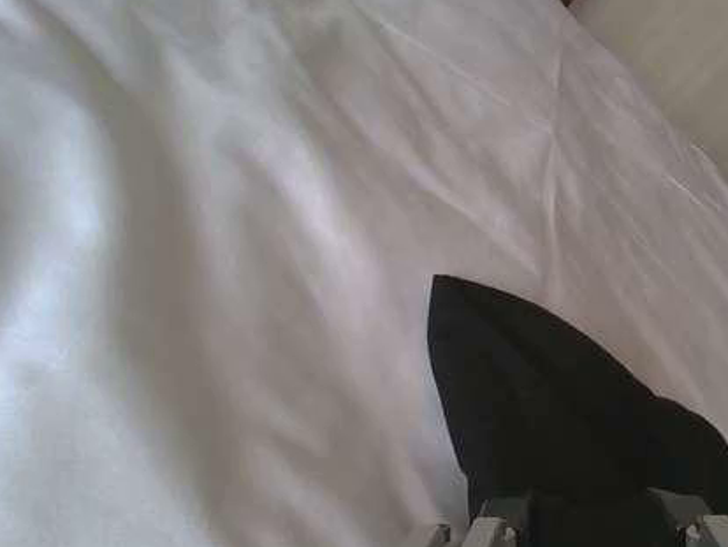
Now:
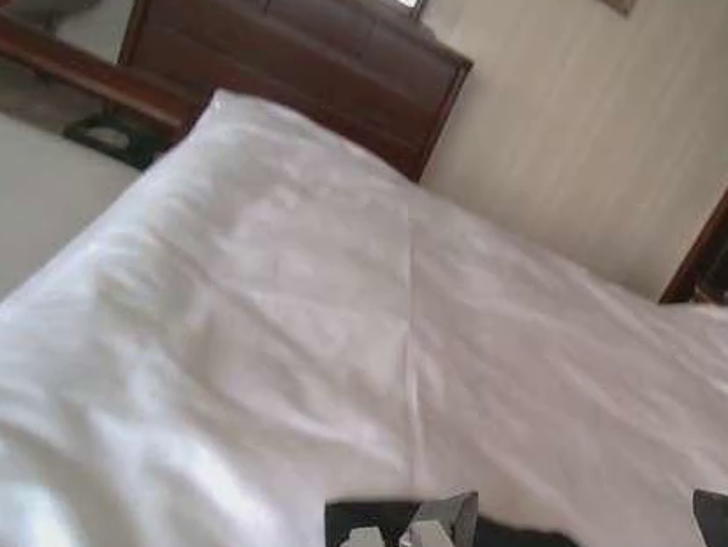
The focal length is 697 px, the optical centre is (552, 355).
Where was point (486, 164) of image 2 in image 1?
[622, 34]
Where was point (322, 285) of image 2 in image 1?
[465, 50]
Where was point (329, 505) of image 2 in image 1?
[441, 277]
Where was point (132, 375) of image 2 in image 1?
[232, 34]
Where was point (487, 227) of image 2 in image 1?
[632, 79]
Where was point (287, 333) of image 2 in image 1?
[419, 79]
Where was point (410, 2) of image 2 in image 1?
out of view
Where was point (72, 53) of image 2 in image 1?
out of view
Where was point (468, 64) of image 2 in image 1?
out of view
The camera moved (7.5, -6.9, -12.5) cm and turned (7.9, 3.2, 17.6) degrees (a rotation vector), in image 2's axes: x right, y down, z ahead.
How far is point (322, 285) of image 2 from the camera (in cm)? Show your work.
Same point in image 1: (465, 50)
Lens distortion: small
Corrected for the turn = (465, 50) rotated by (-7.9, -3.2, -17.6) degrees = (359, 199)
Disparity in y = 199 - 285 = -86 px
Pixels from centre = 199 - 355 = -156 px
Depth = (focal length · move down - pixels from centre · move ahead) / disparity = (697 · (-6.9) - (-156) · (-12.5)) / (-86) = (-4809.3 - 1950) / (-86) = -6759.3 / (-86) = 78.6 cm
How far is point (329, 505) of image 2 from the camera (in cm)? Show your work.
Same point in image 1: (441, 277)
Lens distortion: small
Corrected for the turn = (441, 277) rotated by (-7.9, -3.2, -17.6) degrees = (398, 415)
Disparity in y = 415 - 505 = -90 px
Pixels from centre = 415 - 355 = 60 px
Depth = (focal length · move down - pixels from centre · move ahead) / disparity = (697 · (-6.9) - 60 · (-12.5)) / (-90) = (-4809.3 - (-750)) / (-90) = -4059.3 / (-90) = 45.1 cm
